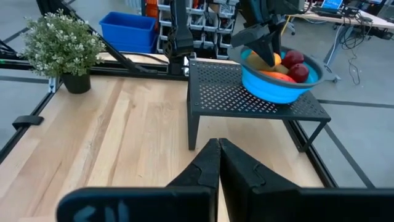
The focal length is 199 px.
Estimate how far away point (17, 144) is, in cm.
45.2
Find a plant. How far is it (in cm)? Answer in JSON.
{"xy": [61, 42], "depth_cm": 47.1}
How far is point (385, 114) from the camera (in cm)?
232.4
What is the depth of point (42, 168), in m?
0.42
